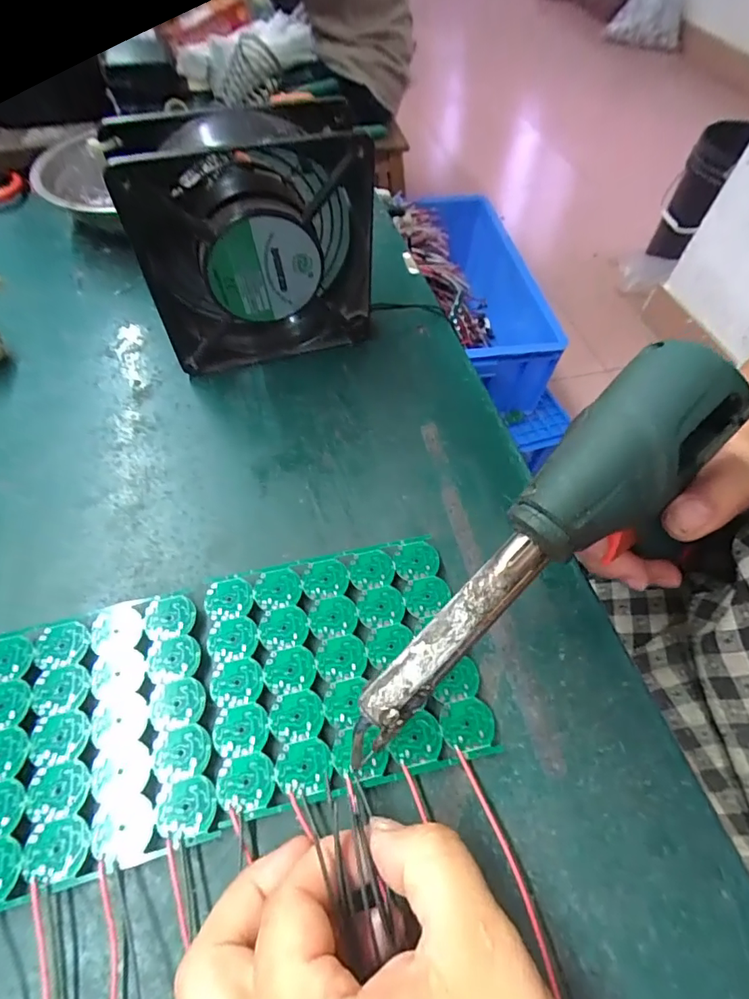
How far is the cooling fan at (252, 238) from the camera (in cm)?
26.9
